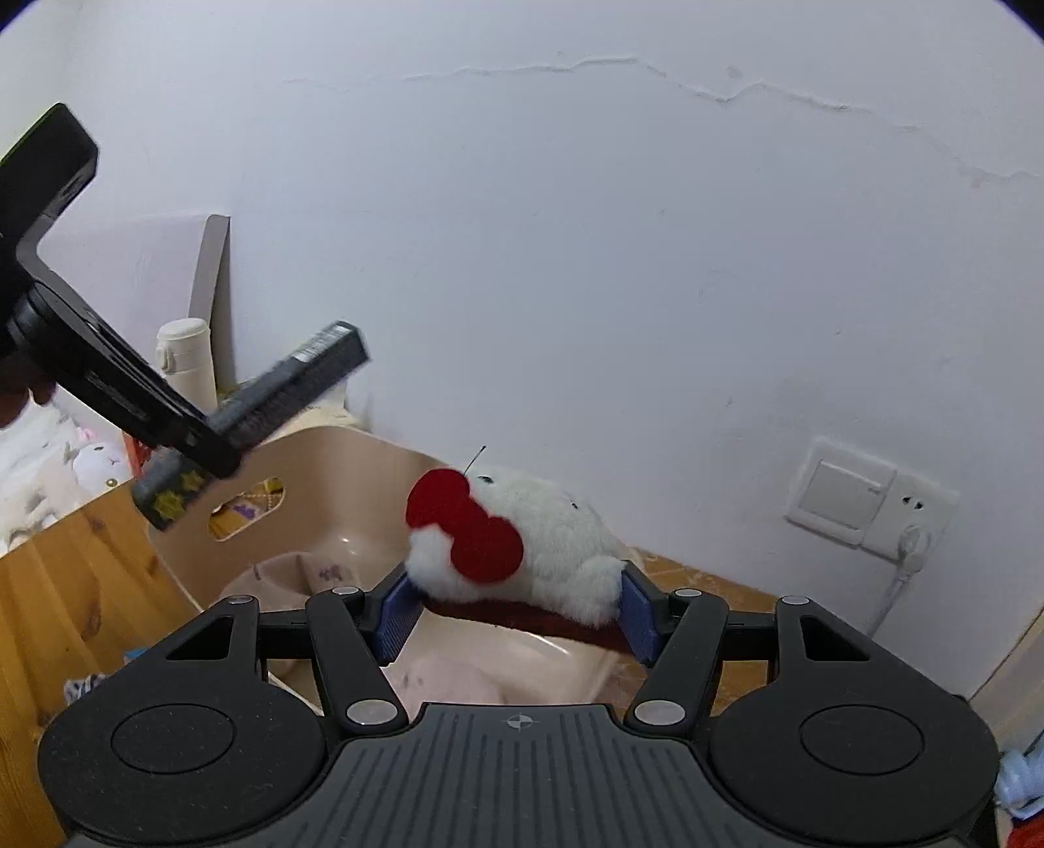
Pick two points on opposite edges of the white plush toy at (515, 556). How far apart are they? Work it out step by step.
Actual span ~ 3.3 cm
Edge pixels: (508, 602), (530, 476)
Apparent span = sqrt((530 - 508)**2 + (602 - 476)**2) = 128 px
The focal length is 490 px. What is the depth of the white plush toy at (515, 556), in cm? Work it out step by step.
Distance = focal length * actual span / apparent span = 490 * 3.3 / 128 = 12.6 cm
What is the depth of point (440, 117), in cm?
38.6
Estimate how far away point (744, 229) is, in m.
0.328
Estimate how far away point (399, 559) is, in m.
0.409
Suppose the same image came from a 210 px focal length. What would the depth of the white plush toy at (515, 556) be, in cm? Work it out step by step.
Distance = focal length * actual span / apparent span = 210 * 3.3 / 128 = 5.4 cm
